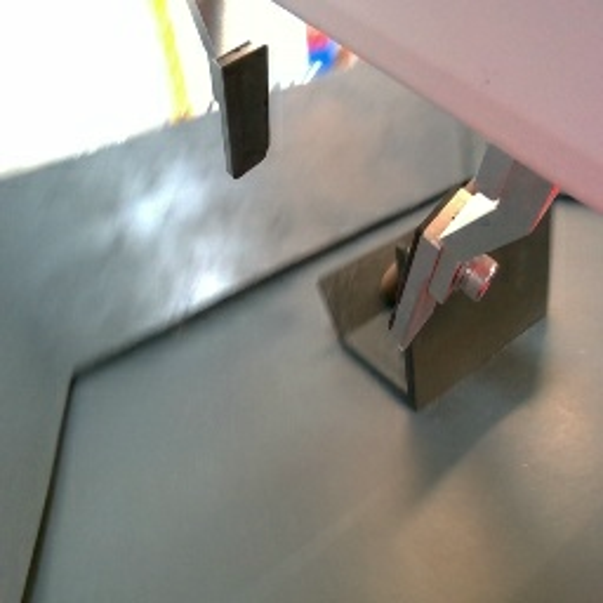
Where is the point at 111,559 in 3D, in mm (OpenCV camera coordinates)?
(-93, 97, 186)

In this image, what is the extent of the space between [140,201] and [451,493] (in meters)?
0.37

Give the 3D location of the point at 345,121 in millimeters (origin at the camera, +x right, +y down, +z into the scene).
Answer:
(68, -186, 497)

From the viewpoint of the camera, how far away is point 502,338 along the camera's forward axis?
234mm

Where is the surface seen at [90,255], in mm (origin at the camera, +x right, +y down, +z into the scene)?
(-211, -38, 379)

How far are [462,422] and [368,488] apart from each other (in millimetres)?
60

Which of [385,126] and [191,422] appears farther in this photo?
[385,126]

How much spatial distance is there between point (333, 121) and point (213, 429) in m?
0.37

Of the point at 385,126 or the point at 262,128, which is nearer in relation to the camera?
the point at 262,128

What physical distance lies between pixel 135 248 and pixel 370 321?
0.841 feet

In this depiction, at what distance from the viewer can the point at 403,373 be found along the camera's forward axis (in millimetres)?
229

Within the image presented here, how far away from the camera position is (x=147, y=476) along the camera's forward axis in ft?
0.74

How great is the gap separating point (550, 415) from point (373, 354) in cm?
10.2

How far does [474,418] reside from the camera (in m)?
0.20

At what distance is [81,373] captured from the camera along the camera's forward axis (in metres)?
0.35

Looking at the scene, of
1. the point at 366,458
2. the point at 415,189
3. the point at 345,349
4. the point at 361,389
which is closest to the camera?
the point at 366,458

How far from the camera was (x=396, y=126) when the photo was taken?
1.672ft

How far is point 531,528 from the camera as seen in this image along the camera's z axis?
0.15 m

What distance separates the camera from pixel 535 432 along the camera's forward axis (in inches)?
7.14

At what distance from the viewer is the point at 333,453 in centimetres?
20.3

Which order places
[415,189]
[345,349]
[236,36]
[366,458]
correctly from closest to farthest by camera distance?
1. [236,36]
2. [366,458]
3. [345,349]
4. [415,189]

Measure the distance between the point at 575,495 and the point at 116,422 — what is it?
0.28 meters

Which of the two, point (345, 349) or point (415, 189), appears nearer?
point (345, 349)
